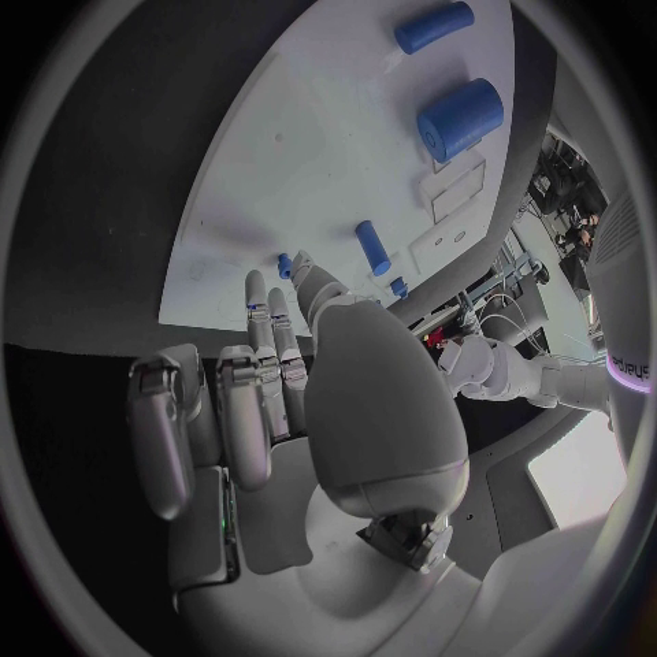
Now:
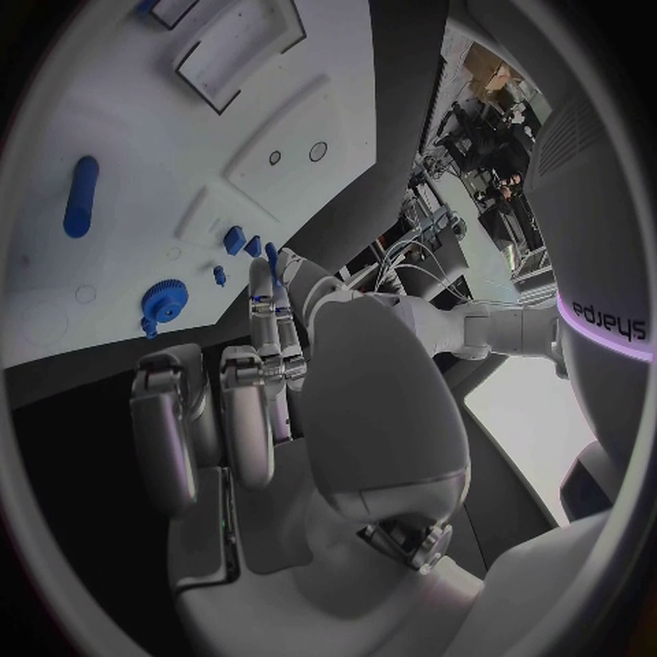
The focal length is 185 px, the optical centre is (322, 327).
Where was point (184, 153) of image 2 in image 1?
[402, 232]
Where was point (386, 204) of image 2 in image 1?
[483, 262]
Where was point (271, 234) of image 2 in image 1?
[411, 283]
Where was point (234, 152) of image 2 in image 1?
[421, 235]
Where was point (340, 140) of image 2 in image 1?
[471, 228]
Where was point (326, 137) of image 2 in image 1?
[466, 228]
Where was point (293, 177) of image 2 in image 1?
[440, 250]
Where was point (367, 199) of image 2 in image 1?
[472, 259]
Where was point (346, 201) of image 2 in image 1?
[459, 262]
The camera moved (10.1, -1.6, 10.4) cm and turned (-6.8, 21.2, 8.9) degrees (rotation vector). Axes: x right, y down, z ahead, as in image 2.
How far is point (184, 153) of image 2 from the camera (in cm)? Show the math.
Match in image 1: (402, 232)
Lens distortion: too large to triangulate
Estimated depth ≈ 8.7 cm
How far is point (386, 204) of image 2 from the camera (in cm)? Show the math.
Match in image 1: (483, 262)
Lens distortion: too large to triangulate
Estimated depth ≈ 41.5 cm
